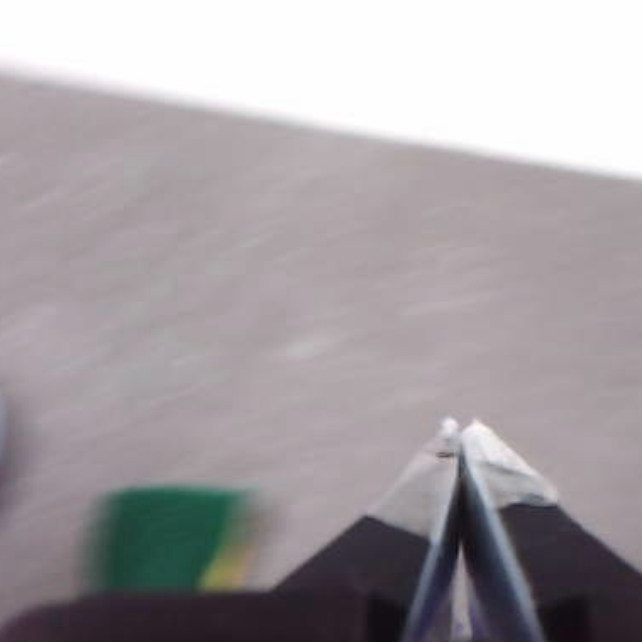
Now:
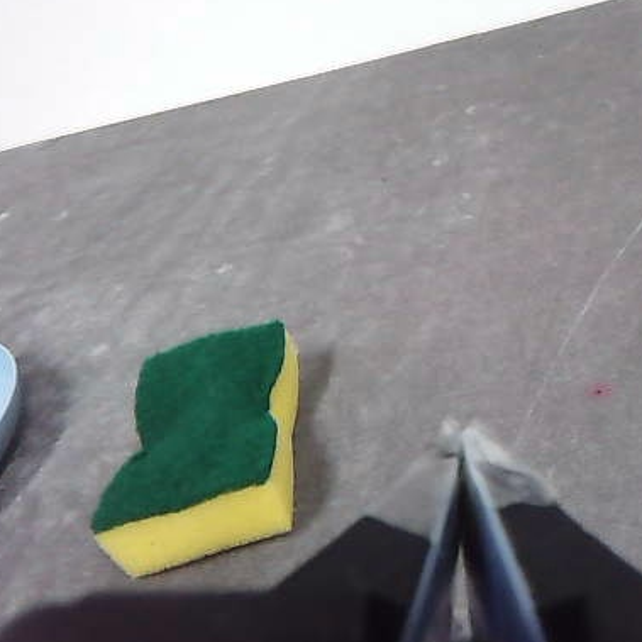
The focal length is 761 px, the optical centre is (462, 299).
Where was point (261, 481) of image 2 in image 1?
out of view
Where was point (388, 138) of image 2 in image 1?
[386, 256]
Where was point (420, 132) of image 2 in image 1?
[416, 264]
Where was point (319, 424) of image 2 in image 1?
hidden
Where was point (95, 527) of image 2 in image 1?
out of view
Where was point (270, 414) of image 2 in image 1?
hidden
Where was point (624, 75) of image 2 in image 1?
[606, 283]
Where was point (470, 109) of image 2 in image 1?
[465, 255]
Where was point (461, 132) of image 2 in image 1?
[452, 283]
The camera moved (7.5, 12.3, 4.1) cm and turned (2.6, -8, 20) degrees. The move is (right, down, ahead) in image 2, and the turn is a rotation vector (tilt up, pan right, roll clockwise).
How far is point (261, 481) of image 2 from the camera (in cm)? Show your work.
Match in image 1: out of view, so can't triangulate
Estimated depth ≈ 26.9 cm
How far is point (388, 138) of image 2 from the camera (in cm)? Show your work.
Match in image 1: (386, 256)
Lens distortion: small
Without the rotation = (386, 256) rotated by (-2.6, 8, -20) degrees = (486, 300)
Disparity in y = 300 - 138 = 162 px
Pixels from centre = 300 - 299 = 1 px
Depth = (focal length · move down - pixels from centre · move ahead) / disparity = (761 · 12.3 - 1 · 4.1) / 162 = (9360.3 - 4.1) / 162 = 9356.2 / 162 = 57.8 cm
